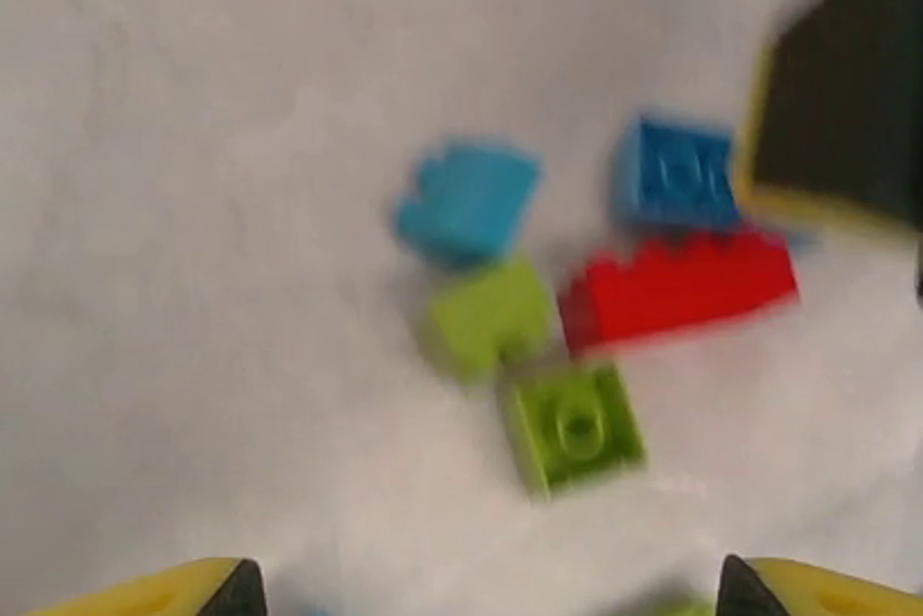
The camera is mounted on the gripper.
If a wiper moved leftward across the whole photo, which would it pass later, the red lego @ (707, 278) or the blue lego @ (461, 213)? The blue lego
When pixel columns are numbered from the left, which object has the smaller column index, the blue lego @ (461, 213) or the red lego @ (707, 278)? The blue lego
